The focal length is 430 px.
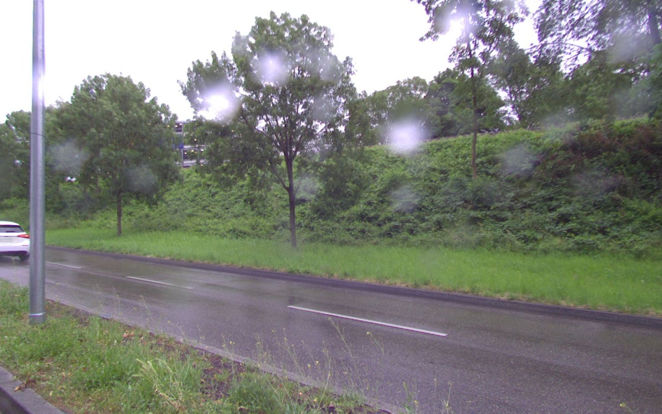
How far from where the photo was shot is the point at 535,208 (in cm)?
1800

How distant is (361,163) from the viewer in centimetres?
1505

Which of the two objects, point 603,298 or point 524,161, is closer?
point 603,298

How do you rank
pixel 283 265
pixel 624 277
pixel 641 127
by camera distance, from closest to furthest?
1. pixel 624 277
2. pixel 283 265
3. pixel 641 127

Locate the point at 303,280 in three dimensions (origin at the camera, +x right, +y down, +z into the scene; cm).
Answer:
(-76, 193, 1164)

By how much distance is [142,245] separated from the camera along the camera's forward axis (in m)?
21.4

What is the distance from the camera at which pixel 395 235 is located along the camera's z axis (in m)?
18.4

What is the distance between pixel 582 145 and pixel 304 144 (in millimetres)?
12739

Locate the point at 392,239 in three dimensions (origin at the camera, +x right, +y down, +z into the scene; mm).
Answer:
(2588, 1351, 18603)

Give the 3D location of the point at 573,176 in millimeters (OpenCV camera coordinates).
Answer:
(9791, -1214, 18540)

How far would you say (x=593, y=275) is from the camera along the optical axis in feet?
36.0

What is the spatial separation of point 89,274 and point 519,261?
1229cm

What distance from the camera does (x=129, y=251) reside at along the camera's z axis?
17948 millimetres

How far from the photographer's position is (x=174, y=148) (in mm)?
26286

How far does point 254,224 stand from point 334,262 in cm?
1194

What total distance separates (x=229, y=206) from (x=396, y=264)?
18726 mm

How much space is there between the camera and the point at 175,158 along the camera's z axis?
86.6ft

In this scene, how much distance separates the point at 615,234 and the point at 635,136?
7309 mm

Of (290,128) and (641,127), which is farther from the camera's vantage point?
(641,127)

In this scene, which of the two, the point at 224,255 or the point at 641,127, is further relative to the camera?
the point at 641,127

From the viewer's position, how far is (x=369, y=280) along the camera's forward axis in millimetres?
10622

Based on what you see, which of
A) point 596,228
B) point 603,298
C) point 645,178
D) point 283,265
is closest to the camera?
point 603,298

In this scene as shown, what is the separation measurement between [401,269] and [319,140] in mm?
5784
